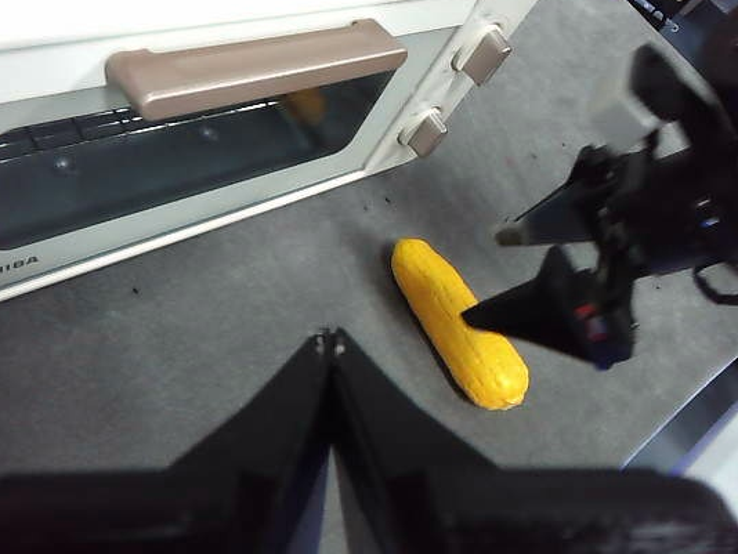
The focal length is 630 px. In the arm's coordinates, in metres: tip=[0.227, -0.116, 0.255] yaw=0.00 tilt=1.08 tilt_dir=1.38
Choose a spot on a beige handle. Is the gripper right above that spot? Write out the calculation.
Beige handle: at (167, 84)
Going straight down, the gripper lands: below the image
Offset right in the image: about -0.046 m
Offset up in the image: about 0.125 m
Image right, in the arm's axes = (cos(yaw), sin(yaw)) = (cos(0.00), sin(0.00)) = (1.000, 0.000)
Image up, in the arm's axes = (-sin(yaw), cos(yaw)) = (0.000, 1.000)
Move = offset right * image right + offset up * image up = -0.046 * (1.000, 0.000) + 0.125 * (0.000, 1.000) = (-0.046, 0.125) m
Target = tip + move = (0.227, -0.116) + (-0.046, 0.125) = (0.181, 0.009) m
Distance to move = sqrt((-0.046)^2 + 0.125^2) = 0.133 m
Lined up (within 0.02 m)? 0.133 >= 0.02, so no
